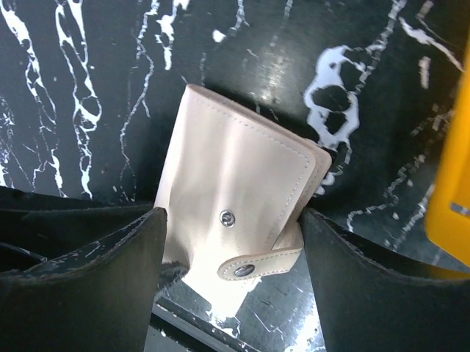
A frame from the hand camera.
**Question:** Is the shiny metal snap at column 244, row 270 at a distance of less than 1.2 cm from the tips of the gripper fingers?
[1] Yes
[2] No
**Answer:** [2]

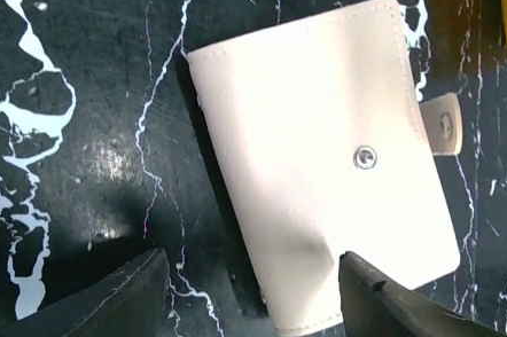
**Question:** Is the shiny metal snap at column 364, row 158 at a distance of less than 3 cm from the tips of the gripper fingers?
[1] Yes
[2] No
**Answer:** [2]

